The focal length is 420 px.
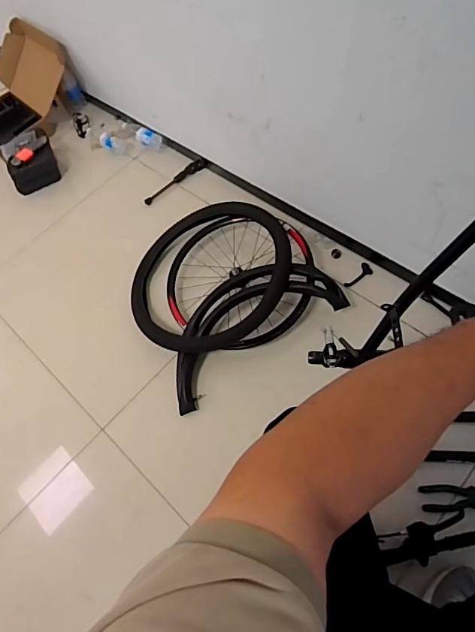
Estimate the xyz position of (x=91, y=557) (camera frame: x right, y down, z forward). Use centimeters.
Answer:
(-36.8, 60.8, 106.1)

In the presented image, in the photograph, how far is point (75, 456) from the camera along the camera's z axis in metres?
1.185

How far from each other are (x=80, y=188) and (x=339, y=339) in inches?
58.13

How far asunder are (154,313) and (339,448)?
1.110 meters

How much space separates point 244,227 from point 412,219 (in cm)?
51.7

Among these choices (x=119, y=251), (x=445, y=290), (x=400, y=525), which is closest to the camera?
(x=400, y=525)

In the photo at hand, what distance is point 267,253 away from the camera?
1.328 metres

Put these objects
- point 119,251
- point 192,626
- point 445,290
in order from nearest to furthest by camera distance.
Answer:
point 192,626
point 445,290
point 119,251

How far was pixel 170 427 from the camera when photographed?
3.830 feet

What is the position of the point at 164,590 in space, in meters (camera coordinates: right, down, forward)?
(-0.034, 0.127, 0.195)

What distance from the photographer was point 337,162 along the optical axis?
45.85 inches

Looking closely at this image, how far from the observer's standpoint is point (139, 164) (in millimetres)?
1728

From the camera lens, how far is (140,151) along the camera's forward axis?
1.742m

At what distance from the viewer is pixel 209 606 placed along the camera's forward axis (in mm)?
188

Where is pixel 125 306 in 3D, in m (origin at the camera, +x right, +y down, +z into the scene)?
(-0.359, -0.030, 1.356)

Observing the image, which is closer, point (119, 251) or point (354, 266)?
point (354, 266)

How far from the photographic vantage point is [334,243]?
1378 mm

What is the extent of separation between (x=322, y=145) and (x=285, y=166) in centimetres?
17.0

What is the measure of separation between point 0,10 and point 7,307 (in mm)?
1603

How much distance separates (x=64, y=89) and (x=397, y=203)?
62.93 inches

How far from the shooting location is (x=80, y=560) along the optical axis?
106.1 cm

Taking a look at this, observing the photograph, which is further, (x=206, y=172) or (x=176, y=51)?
(x=206, y=172)
